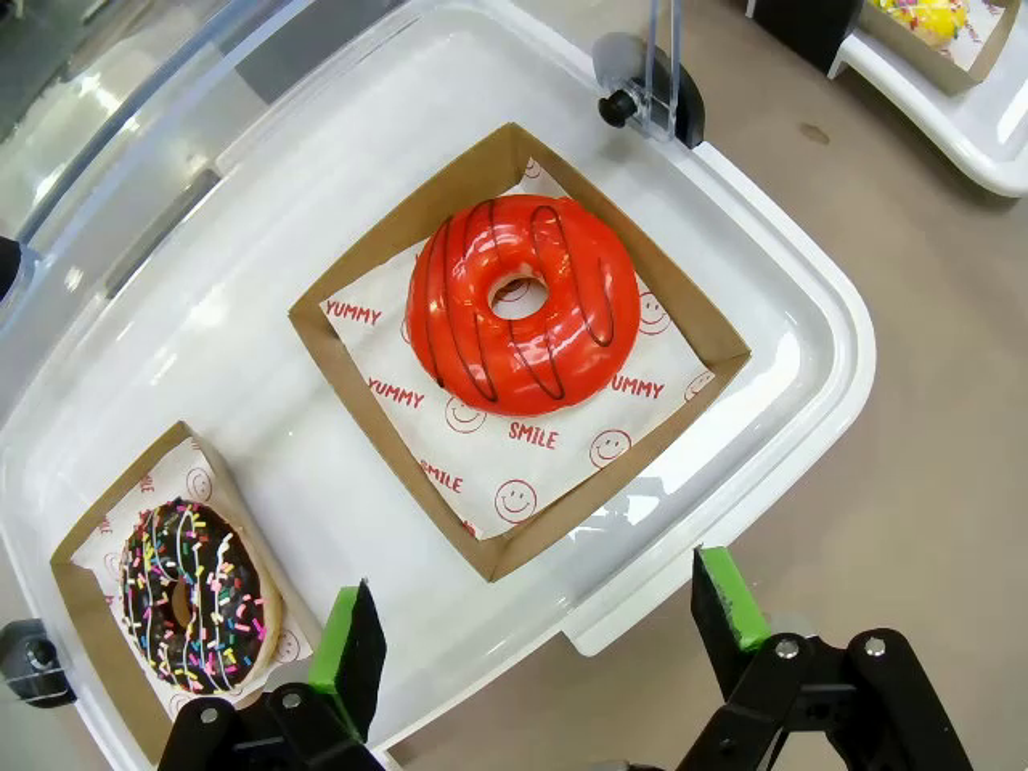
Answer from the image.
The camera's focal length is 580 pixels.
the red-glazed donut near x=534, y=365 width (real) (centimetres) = 9.0
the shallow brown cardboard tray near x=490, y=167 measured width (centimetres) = 13.6
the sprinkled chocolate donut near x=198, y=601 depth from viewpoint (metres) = 0.217
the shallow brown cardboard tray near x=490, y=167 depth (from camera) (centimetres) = 24.5
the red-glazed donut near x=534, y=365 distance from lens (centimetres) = 21.0
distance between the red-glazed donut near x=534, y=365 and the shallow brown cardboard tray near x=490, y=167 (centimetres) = 9.8
